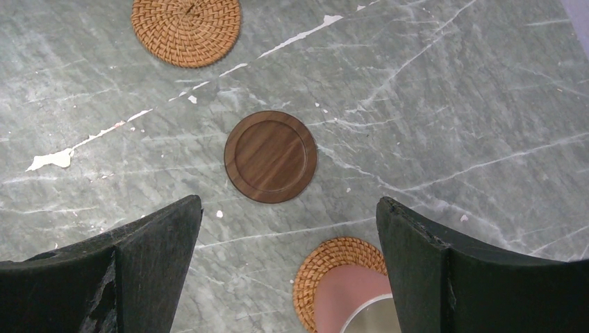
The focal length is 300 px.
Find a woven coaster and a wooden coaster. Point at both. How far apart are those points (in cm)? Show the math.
Woven coaster: at (187, 29), depth: about 28.2 cm
Wooden coaster: at (271, 148), depth: about 29.3 cm
Gap in the image plane: about 13.7 cm
Depth gap = 29.3 - 28.2 = 1.1 cm
Straight-line distance = sqrt(gap in the image plane^2 + depth gap^2) = sqrt(13.7^2 + 1.1^2) = 13.7 cm
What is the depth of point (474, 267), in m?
0.065
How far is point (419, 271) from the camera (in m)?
0.095
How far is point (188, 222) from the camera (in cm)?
13.3
